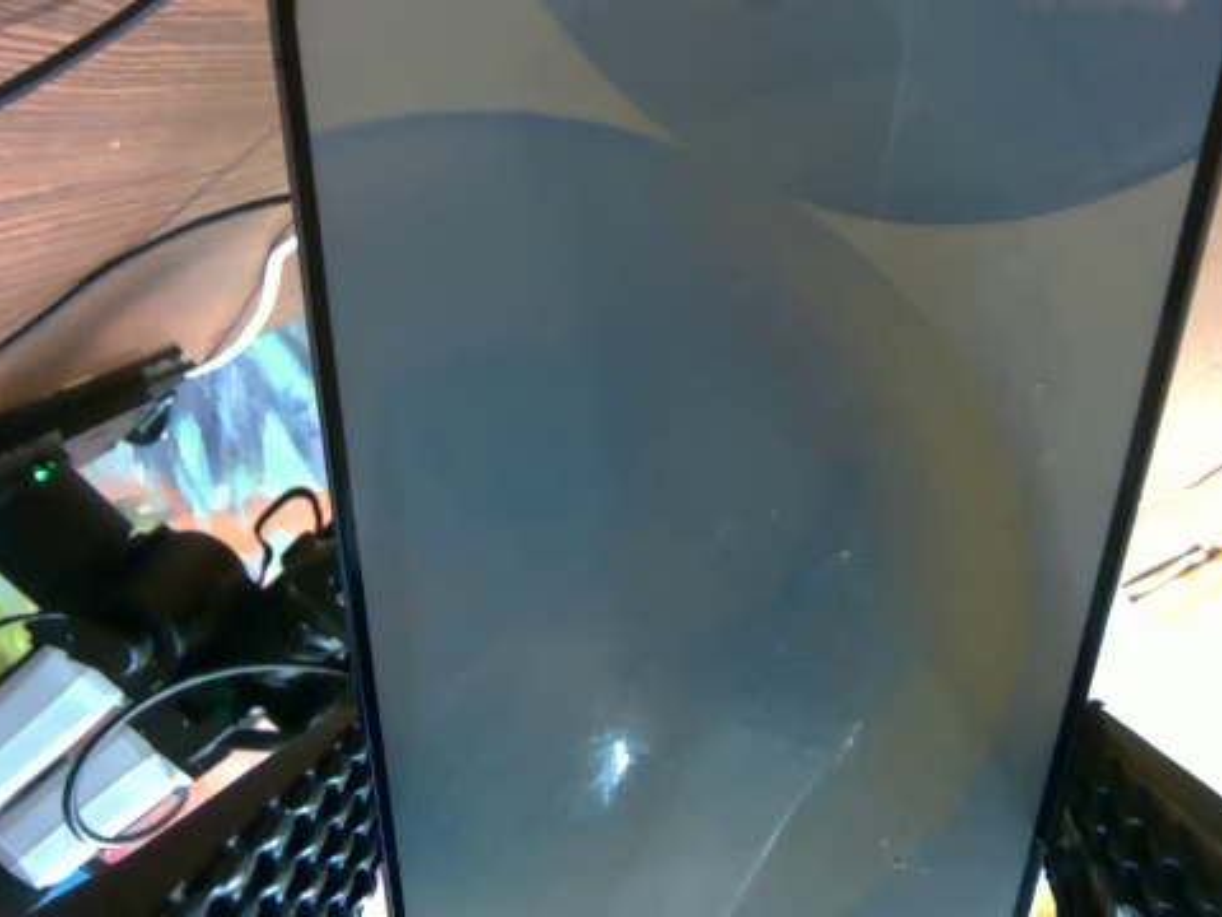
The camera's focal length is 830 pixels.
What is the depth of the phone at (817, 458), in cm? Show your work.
Physical span ~ 7.3 cm
Opposite edges: (329, 458), (1144, 458)
Span in the image = 1144 - 329 = 815 px
Distance from the camera = focal length * physical span / span in the image = 830 * 7.3 / 815 = 7.4 cm
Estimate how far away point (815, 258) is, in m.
0.068
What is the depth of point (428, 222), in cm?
6.9
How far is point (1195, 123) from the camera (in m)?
0.064
